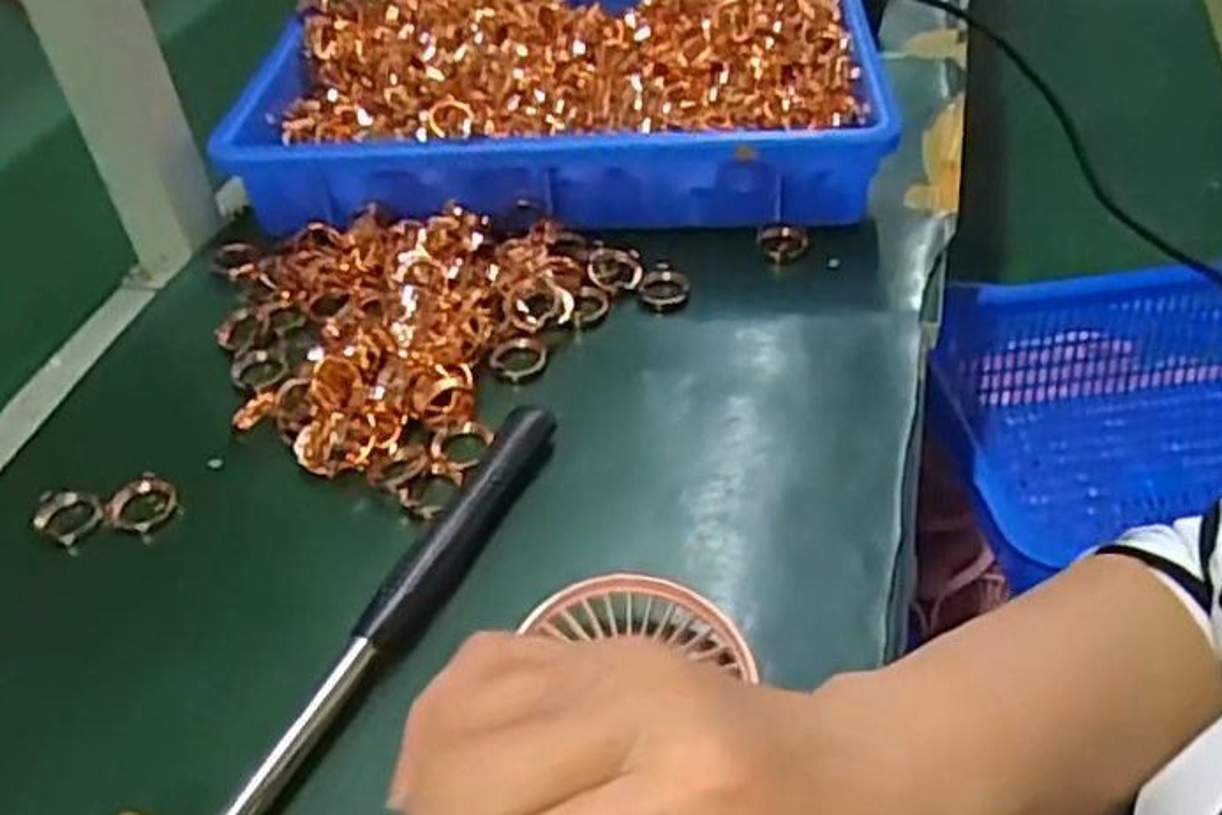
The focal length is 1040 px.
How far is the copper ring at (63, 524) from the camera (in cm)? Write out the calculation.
Opposite edges: (41, 498), (94, 532)
Physical size ~ 2.8 cm
Size in pixels = sqrt((94 - 41)**2 + (532 - 498)**2) = 63 px
Depth = focal length * physical size / size in pixels = 1040 * 2.8 / 63 = 46.2 cm
